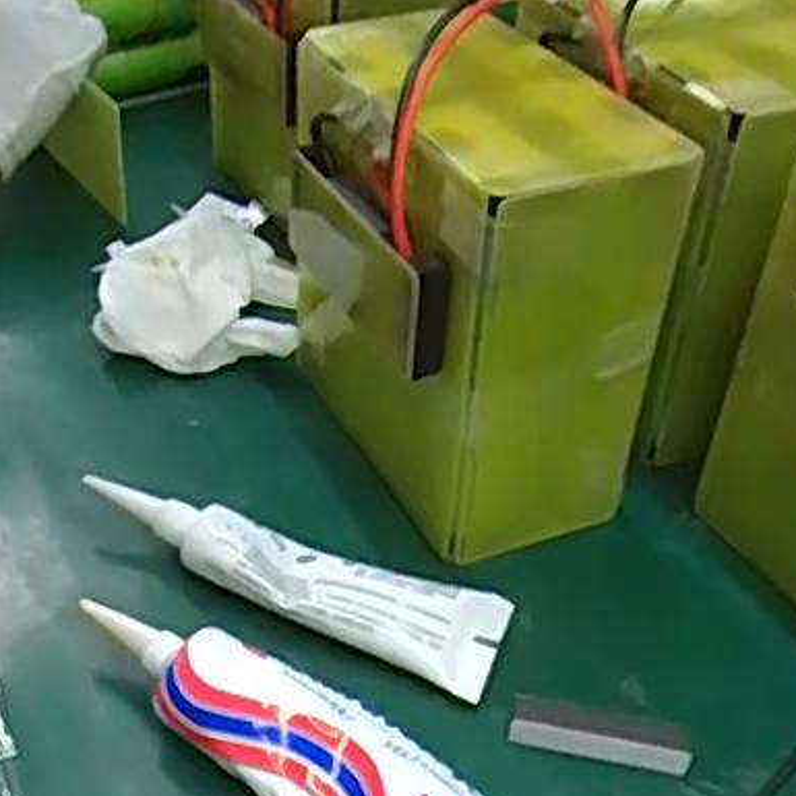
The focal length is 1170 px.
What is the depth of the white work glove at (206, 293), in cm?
54.8
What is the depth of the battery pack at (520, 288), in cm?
42.6
